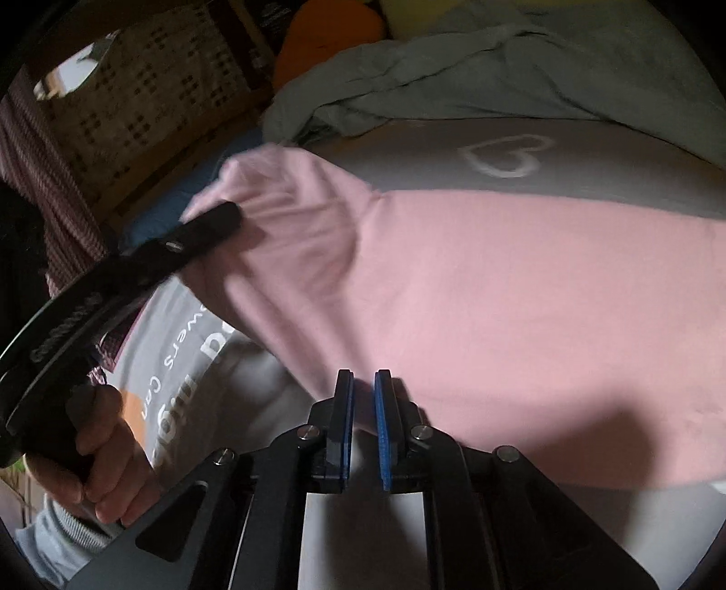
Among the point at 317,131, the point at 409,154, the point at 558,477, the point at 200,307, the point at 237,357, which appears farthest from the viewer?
the point at 317,131

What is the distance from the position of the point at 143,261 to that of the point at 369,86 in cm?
59.6

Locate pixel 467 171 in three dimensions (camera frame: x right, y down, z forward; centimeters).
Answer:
(10.3, -13.2, 23.6)

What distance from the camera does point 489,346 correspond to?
0.109 meters

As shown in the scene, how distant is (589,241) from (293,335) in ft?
0.554

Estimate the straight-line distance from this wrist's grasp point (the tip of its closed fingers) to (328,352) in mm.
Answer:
23

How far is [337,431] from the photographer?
0.075 metres

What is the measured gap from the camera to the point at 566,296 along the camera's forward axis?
0.104 meters

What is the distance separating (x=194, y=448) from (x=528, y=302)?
20.5cm

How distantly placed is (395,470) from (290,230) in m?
0.132

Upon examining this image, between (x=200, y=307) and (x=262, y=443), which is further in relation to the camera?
(x=200, y=307)

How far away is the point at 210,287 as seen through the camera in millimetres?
123

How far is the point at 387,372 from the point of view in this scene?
0.111m

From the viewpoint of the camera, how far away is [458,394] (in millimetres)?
101

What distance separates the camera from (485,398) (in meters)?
0.096

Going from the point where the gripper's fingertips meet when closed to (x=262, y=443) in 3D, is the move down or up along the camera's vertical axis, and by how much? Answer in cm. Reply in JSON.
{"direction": "down", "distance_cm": 3.4}

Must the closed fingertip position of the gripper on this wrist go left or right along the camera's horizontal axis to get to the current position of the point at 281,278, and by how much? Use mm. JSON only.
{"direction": "left", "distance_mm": 43}

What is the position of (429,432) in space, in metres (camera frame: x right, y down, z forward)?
(0.020, 0.037, 0.074)

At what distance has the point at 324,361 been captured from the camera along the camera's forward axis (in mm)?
133

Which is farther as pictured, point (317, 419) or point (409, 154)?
point (409, 154)

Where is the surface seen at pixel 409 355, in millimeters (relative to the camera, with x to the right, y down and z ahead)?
(21, 22, 123)

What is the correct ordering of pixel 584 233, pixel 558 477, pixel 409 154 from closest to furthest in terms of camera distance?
pixel 558 477, pixel 584 233, pixel 409 154

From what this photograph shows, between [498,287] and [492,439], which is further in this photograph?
[498,287]

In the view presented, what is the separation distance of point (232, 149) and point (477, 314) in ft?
2.324

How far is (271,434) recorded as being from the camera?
126 mm

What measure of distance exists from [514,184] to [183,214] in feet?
1.940

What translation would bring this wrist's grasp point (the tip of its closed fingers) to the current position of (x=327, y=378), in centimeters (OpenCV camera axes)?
(-1.7, -0.2, 0.0)
